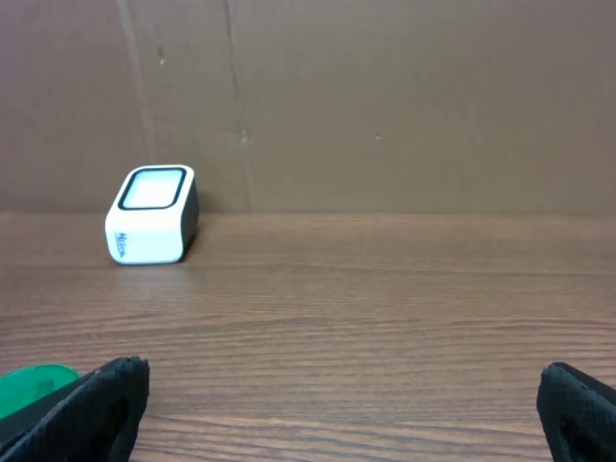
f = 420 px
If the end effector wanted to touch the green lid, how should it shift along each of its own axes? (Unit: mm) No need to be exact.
Left by 174 millimetres; down by 101 millimetres; forward by 98 millimetres
